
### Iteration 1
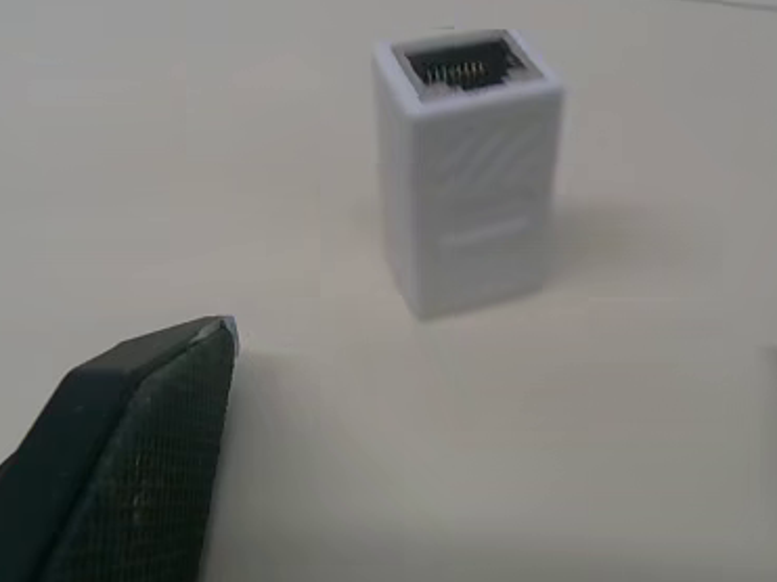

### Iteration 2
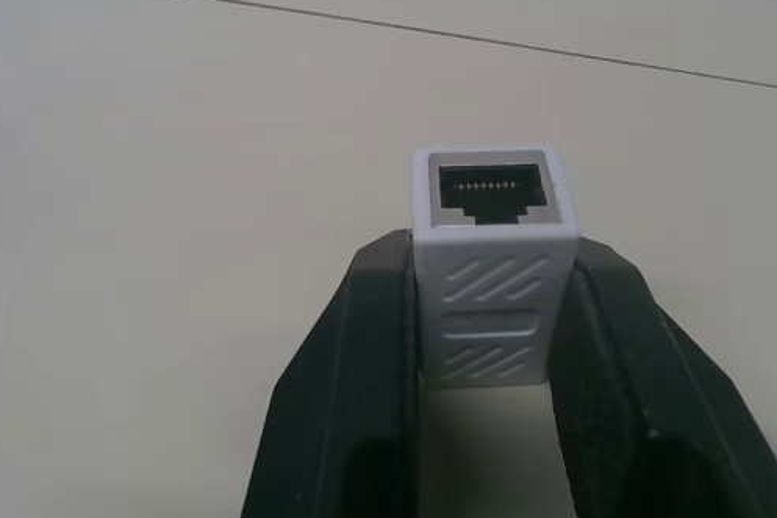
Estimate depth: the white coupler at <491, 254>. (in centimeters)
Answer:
7.8 centimetres
